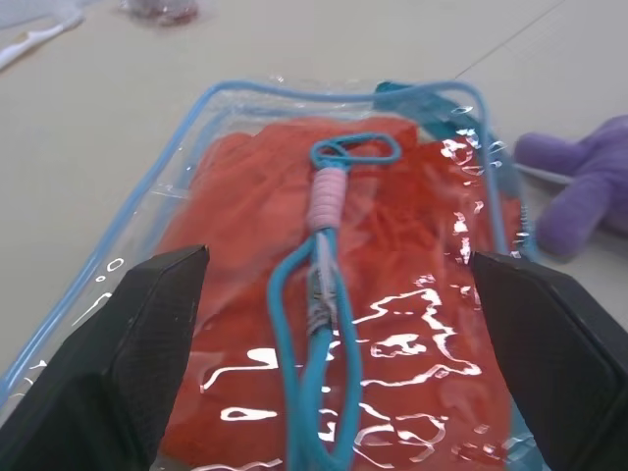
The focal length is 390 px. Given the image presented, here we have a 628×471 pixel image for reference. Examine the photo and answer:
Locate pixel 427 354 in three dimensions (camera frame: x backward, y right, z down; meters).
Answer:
(-0.128, 0.038, 0.040)

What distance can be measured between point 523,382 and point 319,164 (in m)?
0.129

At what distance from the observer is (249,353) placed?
5.05 inches

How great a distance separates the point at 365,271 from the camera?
147 mm

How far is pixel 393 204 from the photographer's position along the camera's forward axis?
0.171 m

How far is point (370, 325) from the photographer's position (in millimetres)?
134

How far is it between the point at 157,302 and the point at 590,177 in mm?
218

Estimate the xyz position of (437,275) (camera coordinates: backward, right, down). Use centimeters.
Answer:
(-14.7, 4.7, 1.5)

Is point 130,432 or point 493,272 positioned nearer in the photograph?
point 130,432

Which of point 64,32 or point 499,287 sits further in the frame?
point 64,32

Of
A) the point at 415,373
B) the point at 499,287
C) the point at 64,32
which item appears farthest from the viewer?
the point at 64,32

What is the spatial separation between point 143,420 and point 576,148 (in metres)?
0.246

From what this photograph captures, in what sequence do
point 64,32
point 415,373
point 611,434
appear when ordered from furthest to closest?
point 64,32 > point 415,373 > point 611,434

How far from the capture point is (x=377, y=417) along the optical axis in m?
0.116

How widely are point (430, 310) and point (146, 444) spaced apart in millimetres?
101

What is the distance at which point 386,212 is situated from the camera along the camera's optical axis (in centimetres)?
16.8

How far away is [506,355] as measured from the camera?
0.080 meters

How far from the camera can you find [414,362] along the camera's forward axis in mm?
127

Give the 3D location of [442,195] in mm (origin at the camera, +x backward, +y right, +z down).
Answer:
(-176, 59, -18)

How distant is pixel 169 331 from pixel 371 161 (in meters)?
0.135

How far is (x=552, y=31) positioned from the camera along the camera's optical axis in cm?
38.5

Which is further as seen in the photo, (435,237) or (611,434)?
(435,237)

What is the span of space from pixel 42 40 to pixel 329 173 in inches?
18.58
